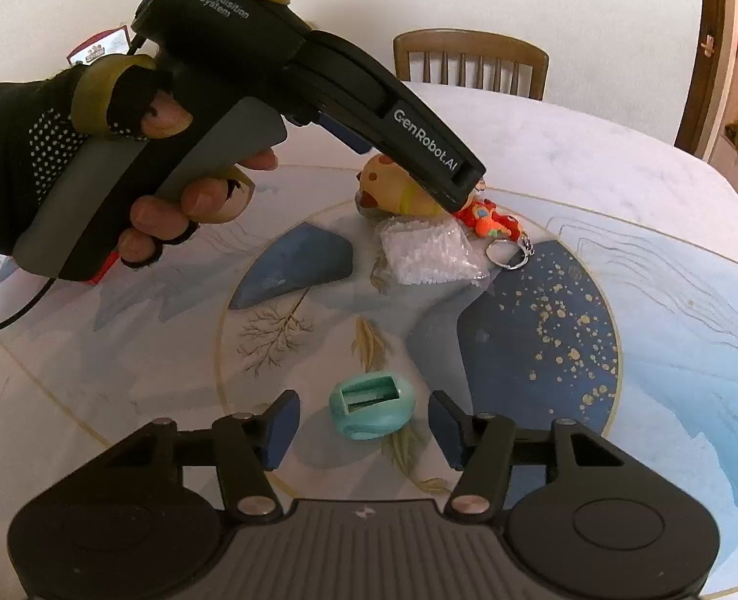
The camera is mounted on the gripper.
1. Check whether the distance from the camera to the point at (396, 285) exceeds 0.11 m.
Yes
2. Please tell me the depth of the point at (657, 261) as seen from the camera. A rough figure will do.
Around 0.23 m
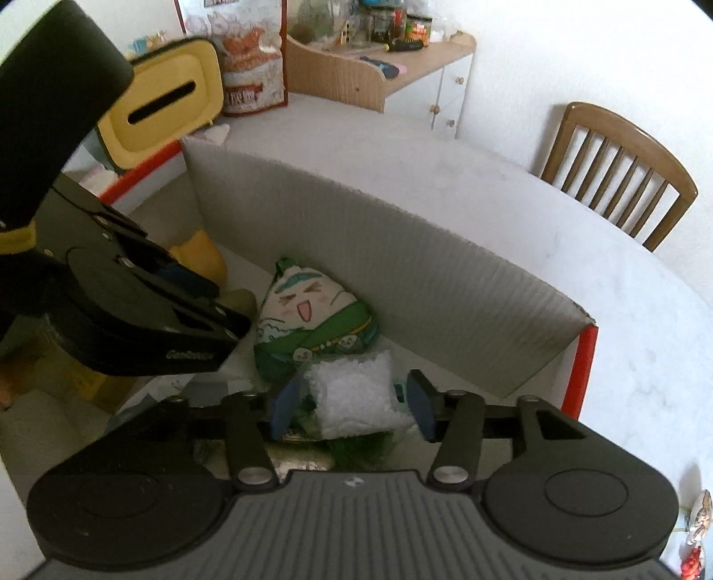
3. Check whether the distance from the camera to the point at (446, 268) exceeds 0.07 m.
Yes
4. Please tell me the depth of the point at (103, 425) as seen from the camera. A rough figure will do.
Around 0.19 m
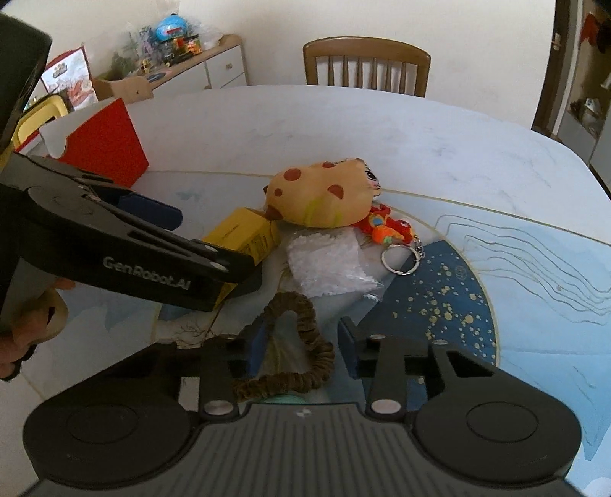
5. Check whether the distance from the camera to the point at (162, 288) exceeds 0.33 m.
No
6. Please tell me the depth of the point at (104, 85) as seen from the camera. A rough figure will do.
Around 0.58 m
